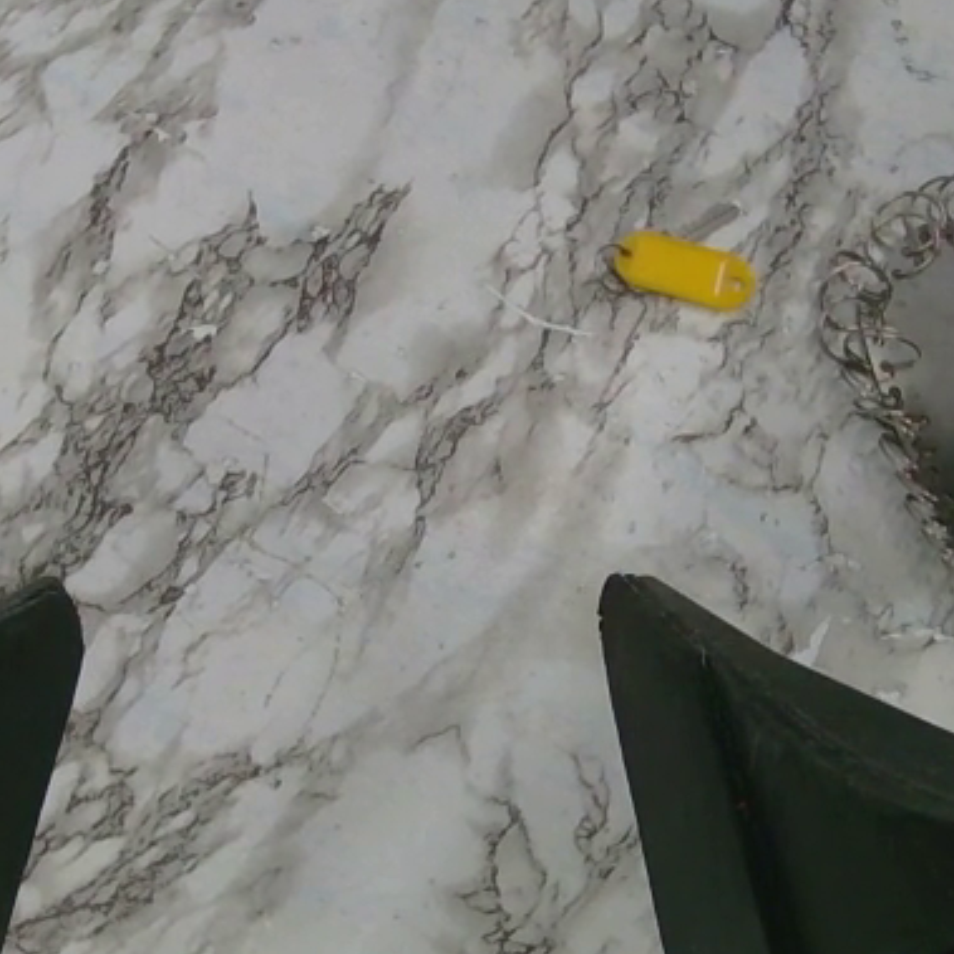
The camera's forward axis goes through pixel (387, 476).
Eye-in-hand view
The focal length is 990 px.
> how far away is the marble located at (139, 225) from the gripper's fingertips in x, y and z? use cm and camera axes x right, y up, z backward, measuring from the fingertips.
(-8.3, 11.0, -21.0)
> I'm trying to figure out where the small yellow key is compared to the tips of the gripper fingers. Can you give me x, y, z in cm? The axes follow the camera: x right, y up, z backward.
(10.2, 9.2, -19.1)
